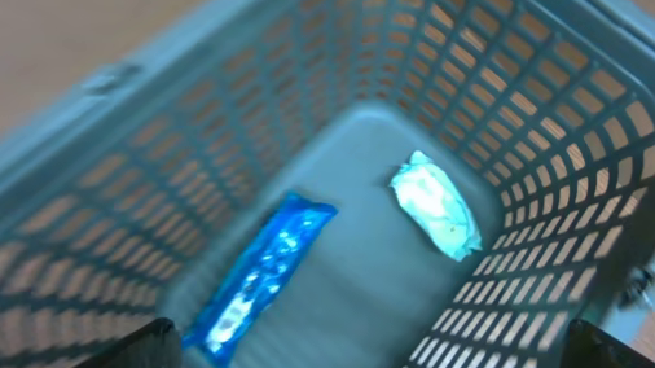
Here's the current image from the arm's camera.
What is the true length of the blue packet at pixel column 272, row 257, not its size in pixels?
about 17.5 cm
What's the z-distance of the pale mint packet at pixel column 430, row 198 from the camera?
about 45.3 cm
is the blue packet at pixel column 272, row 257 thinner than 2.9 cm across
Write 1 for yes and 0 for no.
0
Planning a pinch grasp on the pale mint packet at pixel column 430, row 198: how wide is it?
about 5.5 cm
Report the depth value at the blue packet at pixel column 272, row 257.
about 41.4 cm
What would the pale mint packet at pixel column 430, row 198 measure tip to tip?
about 12.4 cm
